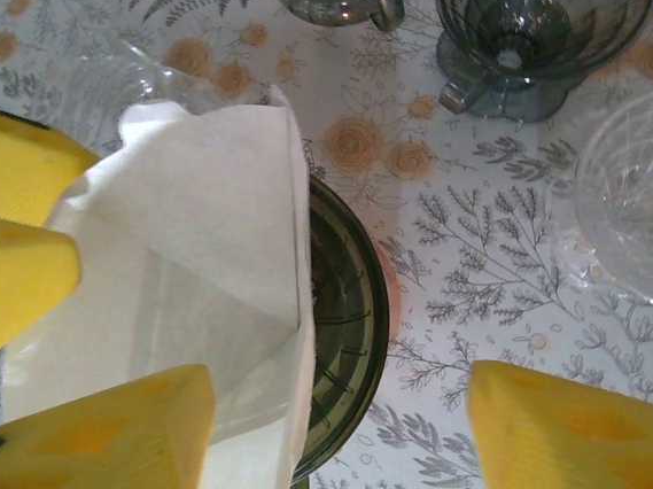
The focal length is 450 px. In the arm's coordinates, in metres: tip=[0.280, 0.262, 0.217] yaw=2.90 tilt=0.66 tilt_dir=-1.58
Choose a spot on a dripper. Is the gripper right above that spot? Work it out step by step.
Dripper: at (350, 317)
Going straight down, the gripper lands at: (364, 360)
Gap right in the picture: about -0.005 m
Gap up in the picture: about 0.013 m
Picture right, in the arm's axes = (cos(yaw), sin(yaw)) = (cos(2.90), sin(2.90)) = (-0.971, 0.239)
Picture up, in the arm's axes = (-sin(yaw), cos(yaw)) = (-0.239, -0.971)
Move = gap right * picture right + gap up * picture up = -0.005 * (-0.971, 0.239) + 0.013 * (-0.239, -0.971) = (0.002, -0.014) m
Goal = tip + move = (0.280, 0.262) + (0.002, -0.014) = (0.282, 0.248) m
Distance to move = sqrt(0.002^2 + (-0.014)^2) = 0.014 m
Lined up (within 0.02 m)? 0.014 < 0.02, so yes
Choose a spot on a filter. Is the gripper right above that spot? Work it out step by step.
Filter: at (193, 237)
Going straight down, the gripper lands at: (364, 360)
Gap right in the picture: about -0.042 m
Gap up in the picture: about 0.035 m
Picture right, in the arm's axes = (cos(yaw), sin(yaw)) = (cos(2.90), sin(2.90)) = (-0.971, 0.239)
Picture up, in the arm's axes = (-sin(yaw), cos(yaw)) = (-0.239, -0.971)
Move = gap right * picture right + gap up * picture up = -0.042 * (-0.971, 0.239) + 0.035 * (-0.239, -0.971) = (0.032, -0.044) m
Goal = tip + move = (0.280, 0.262) + (0.032, -0.044) = (0.312, 0.218) m
Distance to move = sqrt(0.032^2 + (-0.044)^2) = 0.054 m
Lined up (within 0.02 m)? 0.054 >= 0.02, so no
